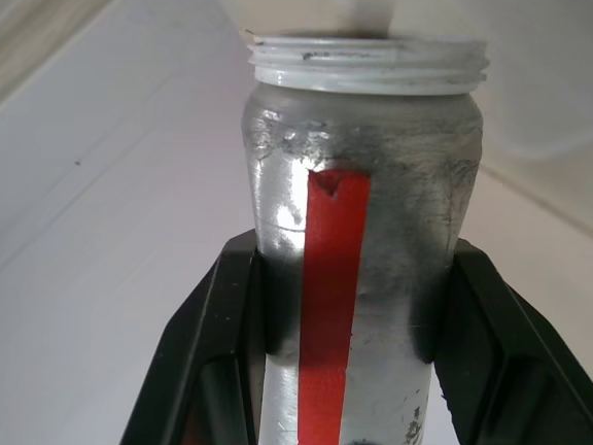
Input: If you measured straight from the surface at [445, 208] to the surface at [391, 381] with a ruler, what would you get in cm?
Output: ~3.8 cm
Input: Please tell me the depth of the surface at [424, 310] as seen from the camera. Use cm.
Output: ~7.6 cm
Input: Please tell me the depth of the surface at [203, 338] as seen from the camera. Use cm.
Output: ~6.2 cm
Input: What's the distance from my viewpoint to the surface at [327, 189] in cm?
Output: ~6.4 cm
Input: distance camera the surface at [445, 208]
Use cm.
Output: ~6.7 cm
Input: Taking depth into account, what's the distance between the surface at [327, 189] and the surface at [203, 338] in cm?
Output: ~3.0 cm
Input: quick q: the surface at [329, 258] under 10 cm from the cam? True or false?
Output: True
